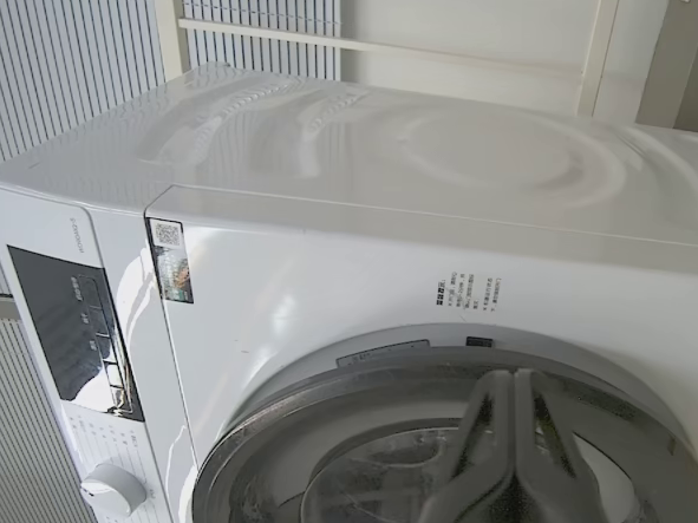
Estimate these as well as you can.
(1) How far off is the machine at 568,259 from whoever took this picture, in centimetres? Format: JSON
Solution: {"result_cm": 40.9}
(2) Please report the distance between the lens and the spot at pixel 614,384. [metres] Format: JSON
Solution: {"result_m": 0.407}
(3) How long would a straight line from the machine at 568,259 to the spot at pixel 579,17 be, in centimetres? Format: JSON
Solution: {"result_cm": 105.3}
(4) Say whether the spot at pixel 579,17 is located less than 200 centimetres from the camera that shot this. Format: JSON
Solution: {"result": true}
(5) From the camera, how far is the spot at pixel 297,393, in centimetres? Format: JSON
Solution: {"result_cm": 45.9}
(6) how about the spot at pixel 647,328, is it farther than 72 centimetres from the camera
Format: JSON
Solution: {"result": false}
